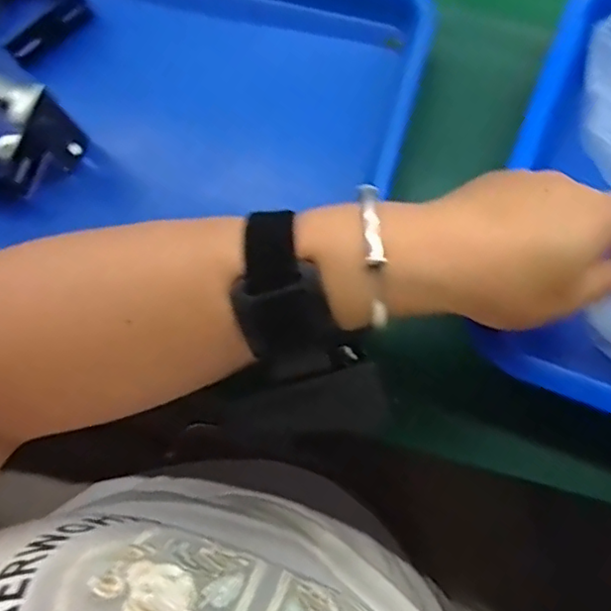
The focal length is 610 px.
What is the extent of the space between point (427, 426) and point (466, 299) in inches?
5.48

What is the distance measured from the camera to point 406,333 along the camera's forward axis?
1.137ft

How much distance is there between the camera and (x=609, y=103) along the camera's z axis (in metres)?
0.317

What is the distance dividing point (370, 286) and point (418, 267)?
2.0 centimetres

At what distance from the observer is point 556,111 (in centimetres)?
32.4

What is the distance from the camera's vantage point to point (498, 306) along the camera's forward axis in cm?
23.9

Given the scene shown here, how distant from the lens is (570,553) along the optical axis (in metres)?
0.860

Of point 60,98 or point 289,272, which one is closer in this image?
point 289,272

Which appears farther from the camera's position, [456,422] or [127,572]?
[456,422]

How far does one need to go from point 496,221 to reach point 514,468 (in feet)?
0.577

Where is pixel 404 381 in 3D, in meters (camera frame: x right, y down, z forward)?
(0.060, 0.044, 0.352)

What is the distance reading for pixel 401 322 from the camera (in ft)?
1.129

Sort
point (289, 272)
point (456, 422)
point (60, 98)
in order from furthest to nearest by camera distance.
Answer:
point (60, 98) > point (456, 422) > point (289, 272)

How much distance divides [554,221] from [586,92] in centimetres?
14.1

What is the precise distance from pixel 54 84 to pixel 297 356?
0.994 feet

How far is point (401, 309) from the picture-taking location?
240mm

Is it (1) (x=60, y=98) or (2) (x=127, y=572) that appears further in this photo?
(1) (x=60, y=98)

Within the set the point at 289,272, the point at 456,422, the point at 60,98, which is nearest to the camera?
the point at 289,272

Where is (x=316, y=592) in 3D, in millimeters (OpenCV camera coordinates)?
(7, 125, 277)

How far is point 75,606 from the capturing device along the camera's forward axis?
0.227 meters

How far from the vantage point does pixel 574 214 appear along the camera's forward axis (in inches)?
9.19

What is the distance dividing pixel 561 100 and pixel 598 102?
0.80 inches

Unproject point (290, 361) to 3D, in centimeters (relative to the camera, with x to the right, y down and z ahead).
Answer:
(-0.4, 2.3, 26.1)
